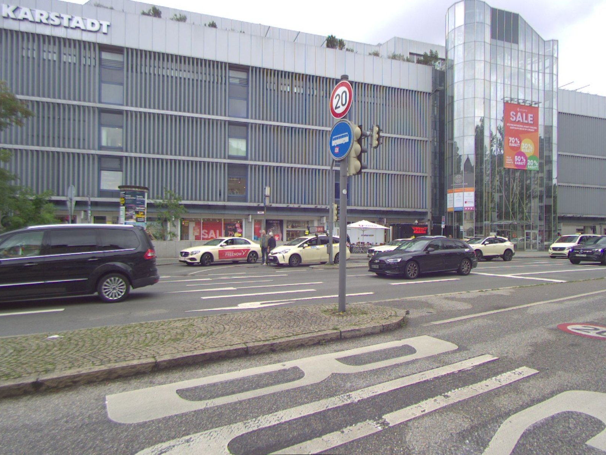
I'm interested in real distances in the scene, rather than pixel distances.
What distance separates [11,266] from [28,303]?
94cm

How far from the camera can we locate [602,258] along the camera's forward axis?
807 inches

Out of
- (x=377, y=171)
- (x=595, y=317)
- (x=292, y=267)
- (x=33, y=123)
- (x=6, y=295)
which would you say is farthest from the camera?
(x=377, y=171)

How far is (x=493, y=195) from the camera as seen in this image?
39309mm

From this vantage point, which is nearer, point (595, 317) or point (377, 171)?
point (595, 317)

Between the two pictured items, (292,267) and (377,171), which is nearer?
(292,267)

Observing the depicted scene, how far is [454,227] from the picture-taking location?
40191 millimetres

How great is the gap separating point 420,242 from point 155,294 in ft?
34.5

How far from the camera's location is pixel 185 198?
3498 cm

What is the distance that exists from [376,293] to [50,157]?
3363 centimetres

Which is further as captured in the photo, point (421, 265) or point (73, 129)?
point (73, 129)

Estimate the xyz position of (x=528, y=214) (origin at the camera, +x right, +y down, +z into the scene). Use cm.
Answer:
(2479, -139, 4078)

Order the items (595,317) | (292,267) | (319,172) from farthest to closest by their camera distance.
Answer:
(319,172) > (292,267) > (595,317)

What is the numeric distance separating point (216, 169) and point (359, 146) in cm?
3143

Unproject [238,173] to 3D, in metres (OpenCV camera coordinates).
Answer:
(-6.47, -5.15, 37.29)

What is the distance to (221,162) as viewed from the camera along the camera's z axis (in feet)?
120

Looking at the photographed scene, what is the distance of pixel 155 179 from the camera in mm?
34858

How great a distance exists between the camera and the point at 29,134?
31838 millimetres

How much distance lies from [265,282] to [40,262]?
18.6 ft

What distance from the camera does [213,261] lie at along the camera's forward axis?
19874 millimetres

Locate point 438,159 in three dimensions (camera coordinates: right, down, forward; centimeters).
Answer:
(1616, -782, 4446)

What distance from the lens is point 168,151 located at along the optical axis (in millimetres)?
35393

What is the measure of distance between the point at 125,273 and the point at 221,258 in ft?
36.4
